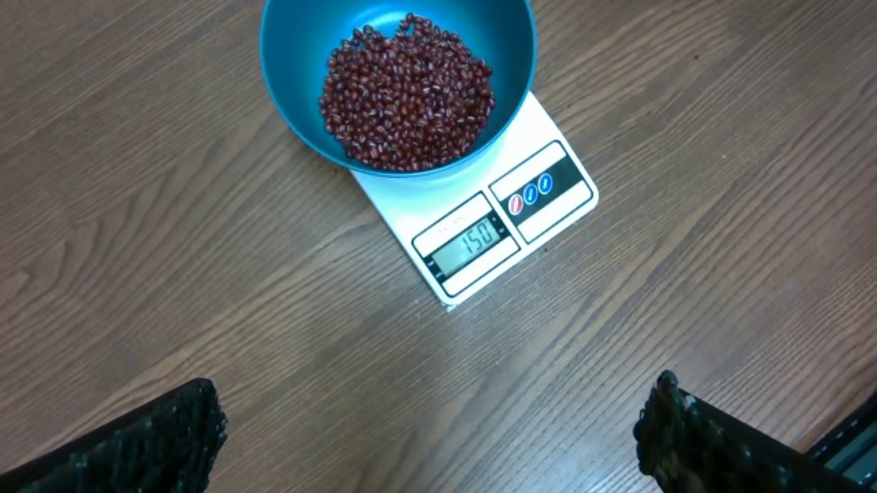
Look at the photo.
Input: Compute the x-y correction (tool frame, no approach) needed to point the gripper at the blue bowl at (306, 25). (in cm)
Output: Left: 9.2 cm, up: 7.6 cm
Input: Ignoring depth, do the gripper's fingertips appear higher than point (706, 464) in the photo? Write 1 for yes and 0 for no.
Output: 1
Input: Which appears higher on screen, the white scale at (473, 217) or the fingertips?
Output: The white scale at (473, 217)
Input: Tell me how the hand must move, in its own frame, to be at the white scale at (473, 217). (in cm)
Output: Right: 2.5 cm, down: 5.8 cm, forward: 25.0 cm
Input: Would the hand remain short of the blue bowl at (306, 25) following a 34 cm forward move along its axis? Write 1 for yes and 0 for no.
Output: 0
